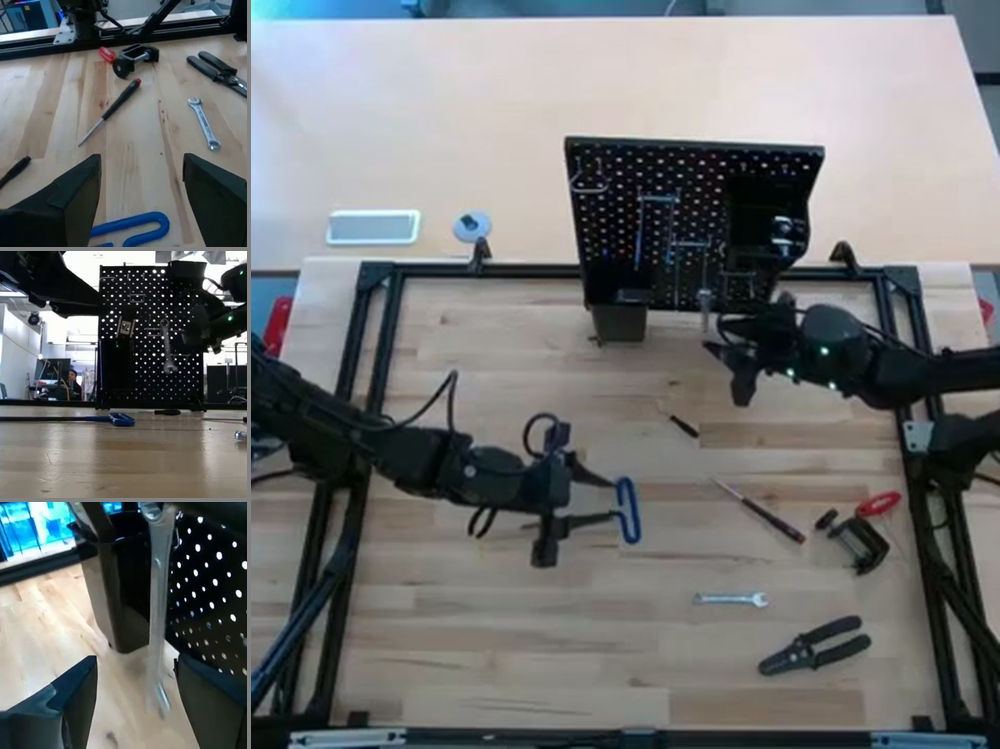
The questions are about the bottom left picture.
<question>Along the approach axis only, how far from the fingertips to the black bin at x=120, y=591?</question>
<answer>10.4 centimetres.</answer>
